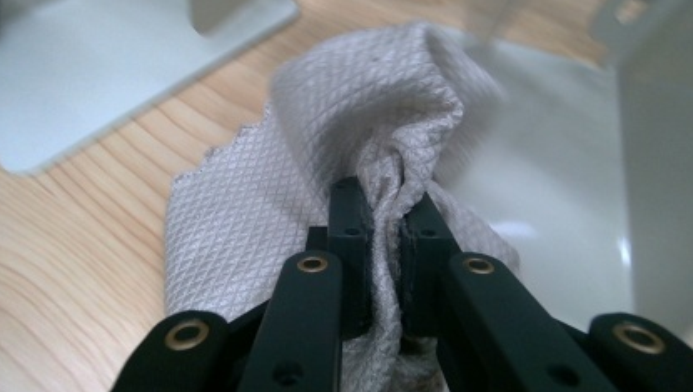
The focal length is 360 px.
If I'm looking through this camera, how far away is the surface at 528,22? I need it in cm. It's about 17.9 cm away.
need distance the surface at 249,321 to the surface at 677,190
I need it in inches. Just about 6.1 in.
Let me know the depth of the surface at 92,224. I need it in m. 0.119 m.
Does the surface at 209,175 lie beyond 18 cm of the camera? No
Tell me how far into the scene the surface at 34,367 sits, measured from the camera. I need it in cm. Roughly 9.8 cm from the viewpoint.
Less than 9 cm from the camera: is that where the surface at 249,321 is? Yes
